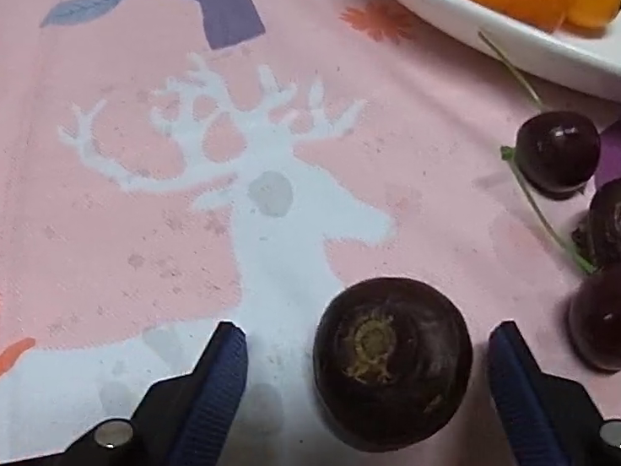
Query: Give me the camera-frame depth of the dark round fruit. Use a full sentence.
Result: The distance between the lens and the dark round fruit is 4 inches.
